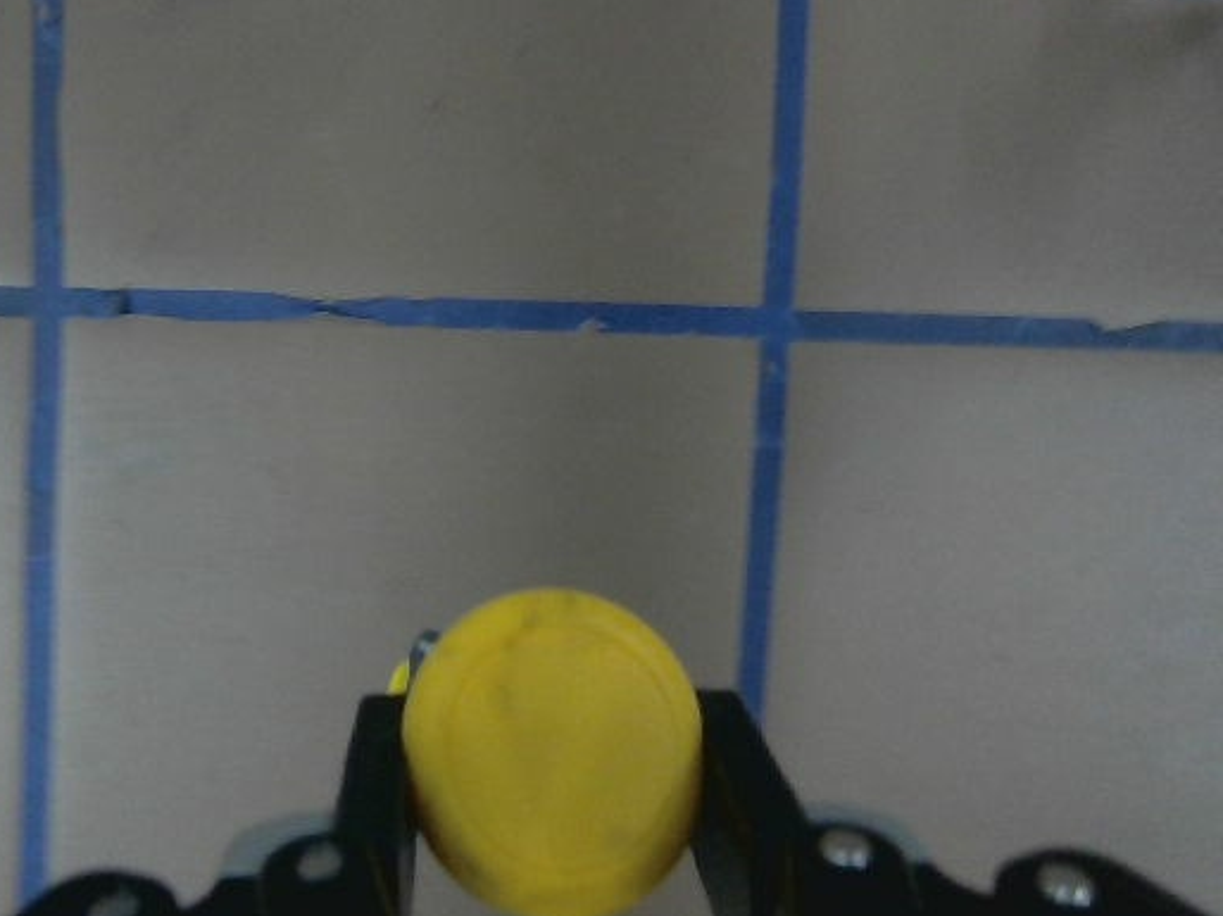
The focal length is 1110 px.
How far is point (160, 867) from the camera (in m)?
0.375
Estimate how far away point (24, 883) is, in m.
0.376
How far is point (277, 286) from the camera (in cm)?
35.9
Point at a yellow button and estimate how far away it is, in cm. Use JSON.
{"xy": [553, 712], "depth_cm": 14.2}
